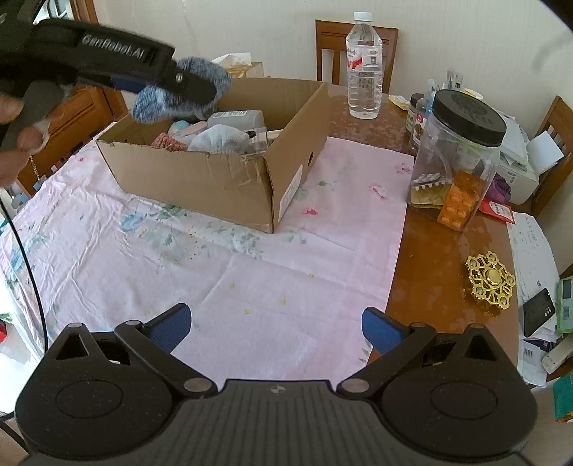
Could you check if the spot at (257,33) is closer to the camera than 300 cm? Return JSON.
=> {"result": true}
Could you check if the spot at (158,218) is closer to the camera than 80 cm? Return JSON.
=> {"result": true}
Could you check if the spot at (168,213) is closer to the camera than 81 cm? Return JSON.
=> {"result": true}
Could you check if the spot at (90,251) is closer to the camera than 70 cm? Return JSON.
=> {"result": true}
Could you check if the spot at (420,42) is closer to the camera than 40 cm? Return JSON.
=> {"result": false}
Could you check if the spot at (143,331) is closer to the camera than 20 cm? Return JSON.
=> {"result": true}
